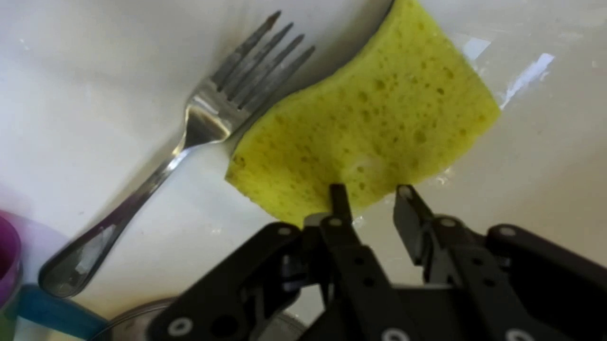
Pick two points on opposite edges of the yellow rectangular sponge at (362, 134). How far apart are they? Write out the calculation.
Physical size ≈ 11.3 cm
Endpoints: (271, 214), (459, 51)
Size in pixels = sqrt((459 - 271)^2 + (214 - 51)^2) = 249 px
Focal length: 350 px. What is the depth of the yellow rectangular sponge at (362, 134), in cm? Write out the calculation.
Depth = focal length * physical size / size in pixels = 350 * 11.3 / 249 = 15.9 cm
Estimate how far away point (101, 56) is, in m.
0.156
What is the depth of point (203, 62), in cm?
16.0
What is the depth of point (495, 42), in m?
0.166
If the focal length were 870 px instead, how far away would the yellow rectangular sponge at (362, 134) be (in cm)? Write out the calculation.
Depth = focal length * physical size / size in pixels = 870 * 11.3 / 249 = 39.5 cm
